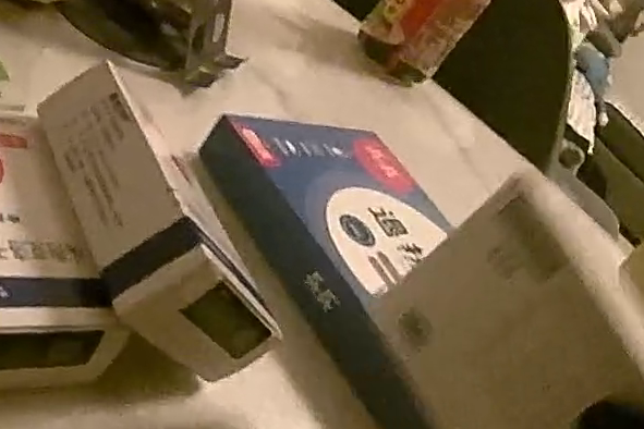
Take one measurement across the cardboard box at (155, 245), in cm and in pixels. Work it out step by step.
True span ≈ 9.8 cm
Edge pixels: (64, 86), (229, 373)
Apparent span = sqrt((229 - 64)^2 + (373 - 86)^2) = 331 px
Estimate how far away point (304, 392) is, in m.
0.267
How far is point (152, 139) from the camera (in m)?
0.218
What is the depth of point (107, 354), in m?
0.208
